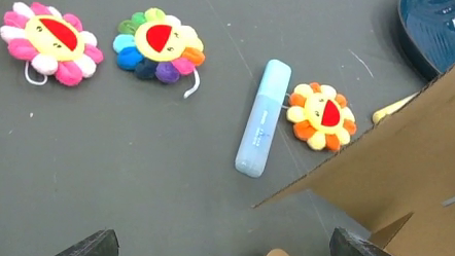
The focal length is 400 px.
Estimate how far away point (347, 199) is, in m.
0.30
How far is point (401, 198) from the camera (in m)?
0.28
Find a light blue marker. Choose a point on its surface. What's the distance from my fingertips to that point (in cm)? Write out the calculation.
Where the fingertips would meet: at (222, 239), depth ≈ 14.9 cm
Light blue marker: at (266, 112), depth ≈ 32.8 cm
Forward = object depth - fingertip depth = 32.8 - 14.9 = 17.9 cm
Right of the fingertips ≈ 3.7 cm
Down from the fingertips ≈ -8.0 cm
Total distance = sqrt(forward^2 + right^2 + down^2) = sqrt(17.9^2 + 3.7^2 + (-8.0)^2) = 20.0 cm
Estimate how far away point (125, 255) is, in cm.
25.1
